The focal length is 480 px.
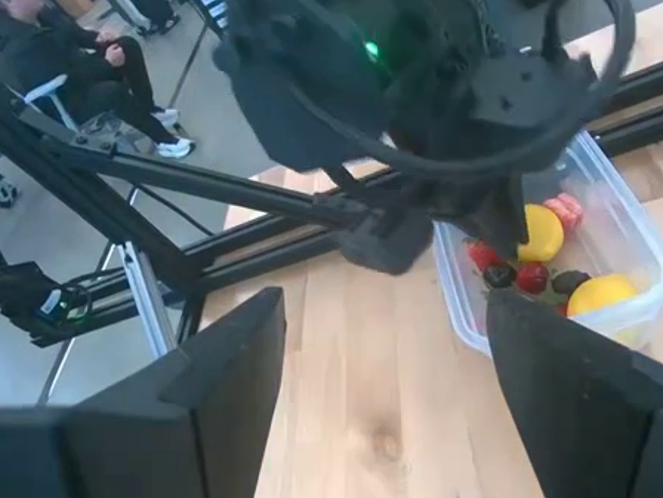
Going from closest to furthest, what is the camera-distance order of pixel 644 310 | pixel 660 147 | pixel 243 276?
pixel 644 310, pixel 660 147, pixel 243 276

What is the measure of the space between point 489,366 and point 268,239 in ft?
0.982

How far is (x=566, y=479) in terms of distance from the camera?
0.246ft

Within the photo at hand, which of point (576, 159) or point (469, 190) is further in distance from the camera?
point (576, 159)

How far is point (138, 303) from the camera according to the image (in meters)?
0.522

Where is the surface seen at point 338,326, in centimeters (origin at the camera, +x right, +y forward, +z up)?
(0.6, 44.4, -7.1)

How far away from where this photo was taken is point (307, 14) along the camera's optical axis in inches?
6.65

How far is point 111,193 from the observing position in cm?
48.4

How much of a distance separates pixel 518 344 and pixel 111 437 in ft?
0.229

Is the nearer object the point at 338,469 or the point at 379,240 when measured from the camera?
the point at 379,240

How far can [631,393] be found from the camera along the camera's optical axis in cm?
6.1

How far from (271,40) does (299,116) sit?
0.030 metres

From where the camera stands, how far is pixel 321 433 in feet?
1.260

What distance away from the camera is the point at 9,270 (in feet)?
2.072

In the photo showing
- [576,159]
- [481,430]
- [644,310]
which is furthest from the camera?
[576,159]

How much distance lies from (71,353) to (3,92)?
211.4 centimetres

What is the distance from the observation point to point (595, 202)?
1.233ft

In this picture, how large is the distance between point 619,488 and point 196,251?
563 millimetres

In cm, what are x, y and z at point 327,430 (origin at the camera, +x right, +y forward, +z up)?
(-0.3, 38.3, -14.3)

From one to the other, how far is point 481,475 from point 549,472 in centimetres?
25.7

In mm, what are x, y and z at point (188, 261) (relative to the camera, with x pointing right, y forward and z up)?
(-165, 564, -14)

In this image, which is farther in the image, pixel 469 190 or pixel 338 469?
pixel 338 469

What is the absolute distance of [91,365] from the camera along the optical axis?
207.6 centimetres
